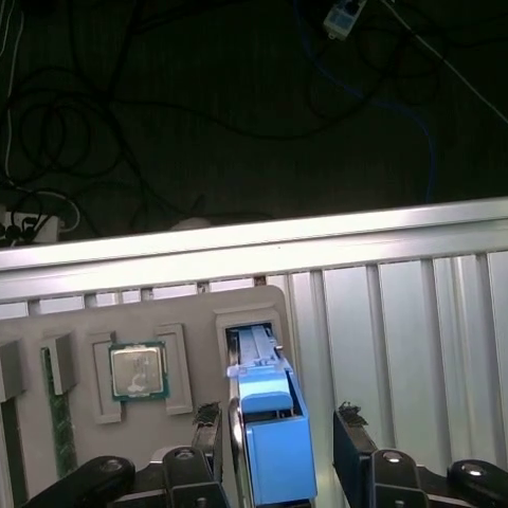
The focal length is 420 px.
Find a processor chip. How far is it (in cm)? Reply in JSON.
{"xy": [138, 370], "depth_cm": 27.1}
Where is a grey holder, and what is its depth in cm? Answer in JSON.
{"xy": [32, 329], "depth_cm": 27.9}
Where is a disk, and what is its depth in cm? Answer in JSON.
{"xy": [271, 429], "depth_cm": 13.4}
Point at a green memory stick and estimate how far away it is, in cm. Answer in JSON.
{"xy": [64, 424], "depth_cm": 27.1}
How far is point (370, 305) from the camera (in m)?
0.293
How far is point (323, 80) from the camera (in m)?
1.099
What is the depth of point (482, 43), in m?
1.110
